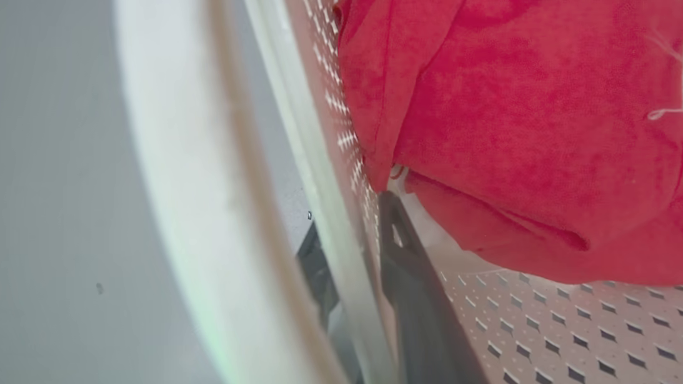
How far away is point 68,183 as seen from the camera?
0.250m

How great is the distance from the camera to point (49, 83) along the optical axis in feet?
0.780

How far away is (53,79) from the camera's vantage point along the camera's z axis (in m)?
0.237

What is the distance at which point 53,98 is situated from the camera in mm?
239

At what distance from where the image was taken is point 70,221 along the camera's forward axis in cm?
25.4
